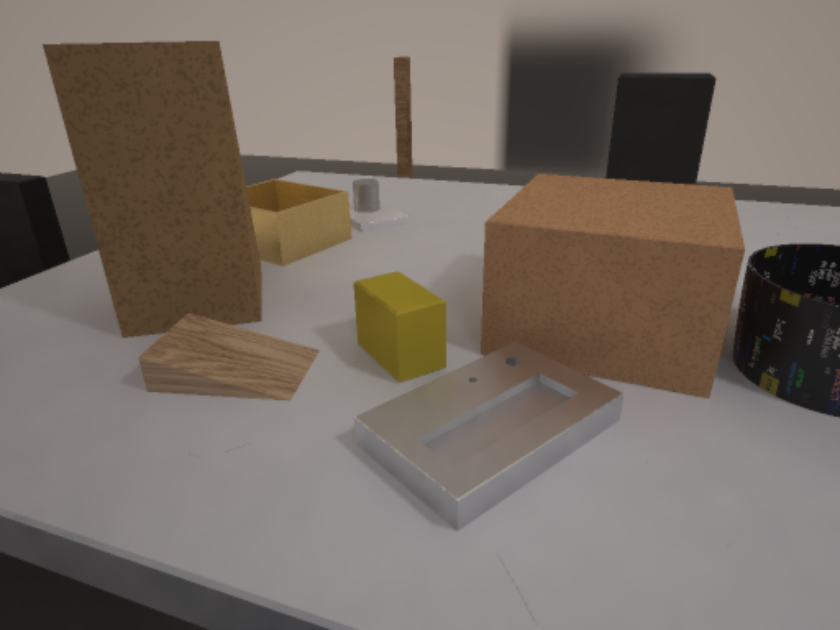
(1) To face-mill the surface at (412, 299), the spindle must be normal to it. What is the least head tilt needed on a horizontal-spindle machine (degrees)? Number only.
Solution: 88
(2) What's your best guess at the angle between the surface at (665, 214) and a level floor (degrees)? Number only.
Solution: 0
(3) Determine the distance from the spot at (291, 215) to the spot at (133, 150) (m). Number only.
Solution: 0.167
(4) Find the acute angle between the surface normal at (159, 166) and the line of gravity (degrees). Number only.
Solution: 90
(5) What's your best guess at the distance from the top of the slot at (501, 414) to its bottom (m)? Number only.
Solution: 0.005
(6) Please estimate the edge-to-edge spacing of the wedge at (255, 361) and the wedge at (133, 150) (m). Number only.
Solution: 0.022
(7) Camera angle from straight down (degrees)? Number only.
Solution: 64
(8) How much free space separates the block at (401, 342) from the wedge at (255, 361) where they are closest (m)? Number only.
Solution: 0.025
